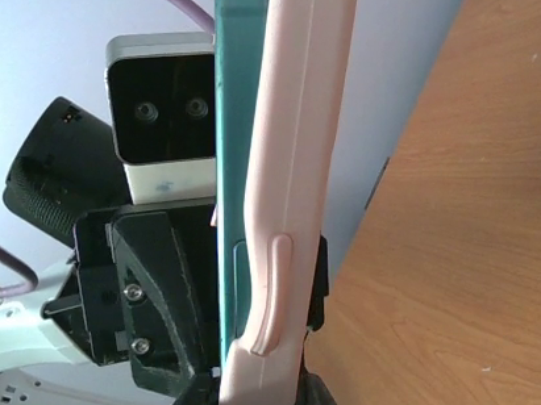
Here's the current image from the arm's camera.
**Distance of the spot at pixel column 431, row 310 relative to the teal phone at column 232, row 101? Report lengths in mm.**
459 millimeters.

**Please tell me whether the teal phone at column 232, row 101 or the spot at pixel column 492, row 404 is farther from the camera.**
The spot at pixel column 492, row 404.

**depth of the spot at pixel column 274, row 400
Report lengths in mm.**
74 millimeters.

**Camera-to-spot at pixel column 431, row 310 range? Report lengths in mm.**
486 millimeters.

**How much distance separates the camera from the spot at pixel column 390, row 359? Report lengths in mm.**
513 millimeters.

